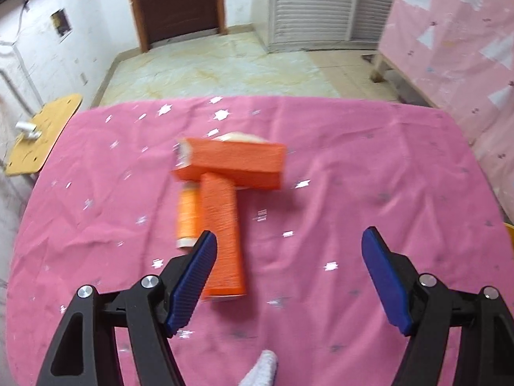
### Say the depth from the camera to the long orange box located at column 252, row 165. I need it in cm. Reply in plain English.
Seen from the camera, the long orange box located at column 252, row 165 lies at a depth of 17.9 centimetres.

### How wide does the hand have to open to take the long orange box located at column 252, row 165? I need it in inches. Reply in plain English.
The estimated width of the long orange box located at column 252, row 165 is 1.1 inches.

